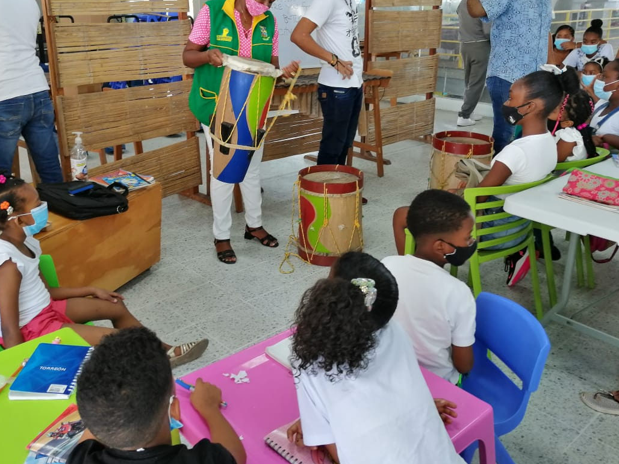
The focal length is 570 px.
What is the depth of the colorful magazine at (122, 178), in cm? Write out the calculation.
Edges: (89, 178), (155, 182)
Actual size ≈ 35.8 cm
Apparent size = sqrt((155 - 89)^2 + (182 - 178)^2) = 66 px
Distance from the camera = focal length * actual size / apparent size = 570 * 35.8 / 66 = 309.2 cm
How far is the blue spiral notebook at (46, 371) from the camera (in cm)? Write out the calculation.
Edges: (9, 398), (93, 347)
Actual size ≈ 23.5 cm
Apparent size = sqrt((93 - 9)^2 + (398 - 347)^2) = 98 px
Distance from the camera = focal length * actual size / apparent size = 570 * 23.5 / 98 = 136.7 cm
